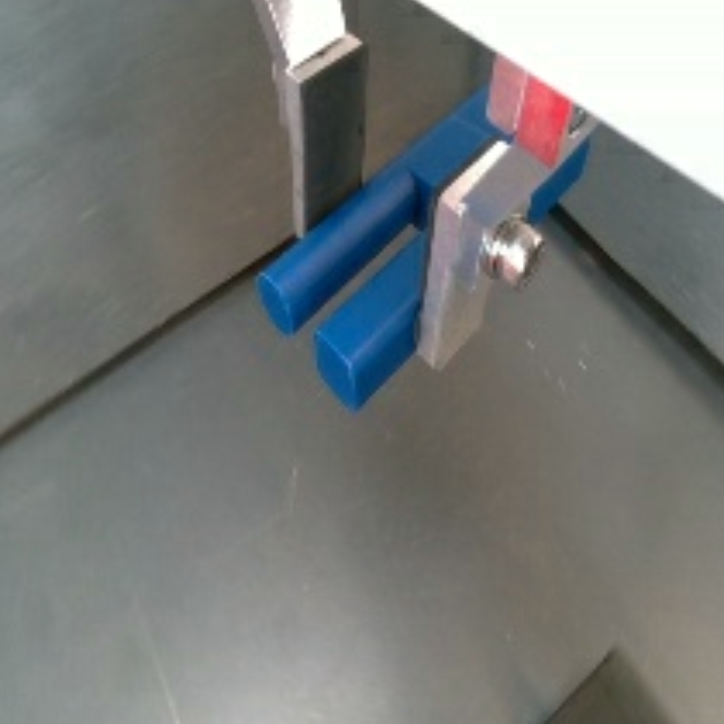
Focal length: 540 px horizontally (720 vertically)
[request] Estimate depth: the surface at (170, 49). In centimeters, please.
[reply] 25.5 cm or so.
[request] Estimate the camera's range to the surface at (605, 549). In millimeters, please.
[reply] Roughly 217 mm.
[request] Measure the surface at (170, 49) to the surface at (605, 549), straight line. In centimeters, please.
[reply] About 25.5 cm apart.
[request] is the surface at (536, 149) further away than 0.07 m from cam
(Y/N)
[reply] Y
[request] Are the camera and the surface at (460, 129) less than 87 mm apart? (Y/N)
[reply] N
